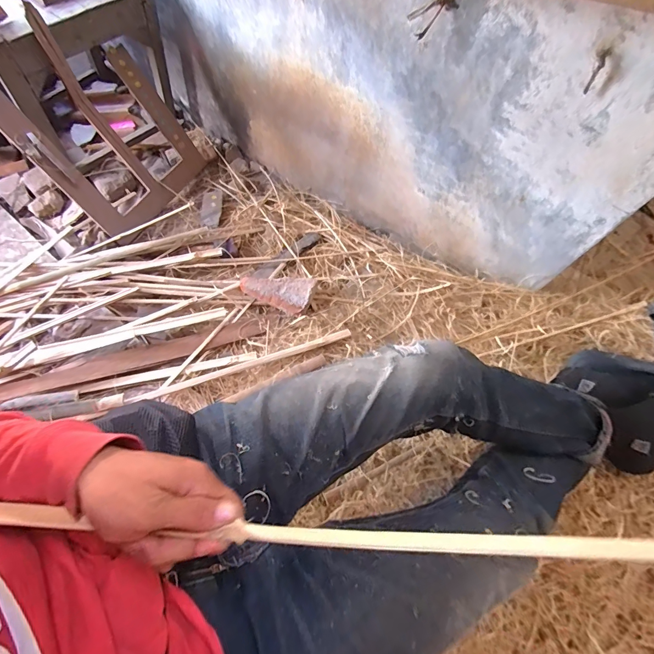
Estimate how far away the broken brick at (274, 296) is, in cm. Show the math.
Endpoints: (239, 283), (315, 286)
True size ≈ 18.9 cm
Size in the image = sqrt((315 - 239)^2 + (286 - 283)^2) = 76 px
Focal length ≈ 370 px
Depth = focal length * true size / size in the image = 370 * 18.9 / 76 = 92.0 cm
